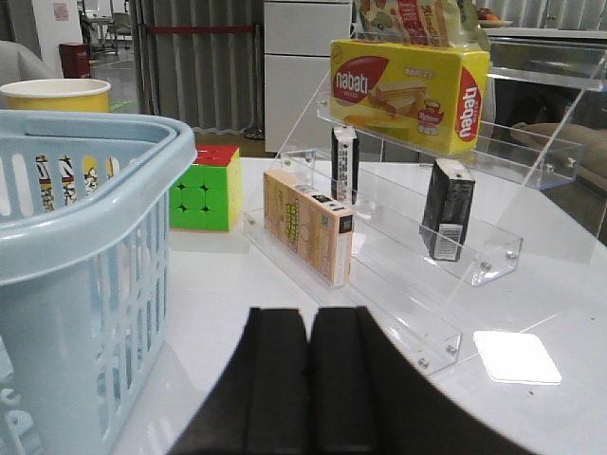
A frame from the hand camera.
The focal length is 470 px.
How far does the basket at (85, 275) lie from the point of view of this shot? 22.0 cm.
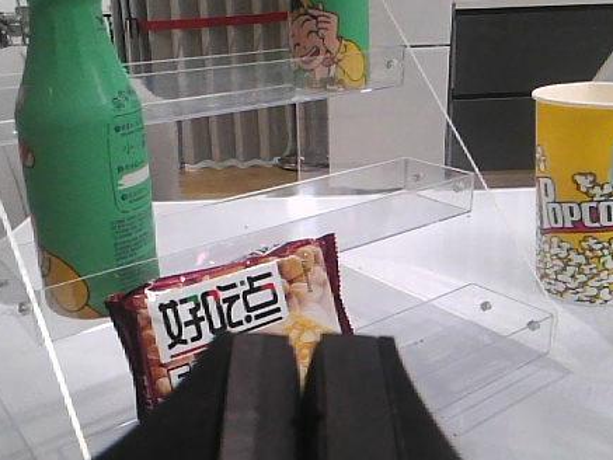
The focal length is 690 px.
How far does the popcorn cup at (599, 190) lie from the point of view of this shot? 55.7 cm.
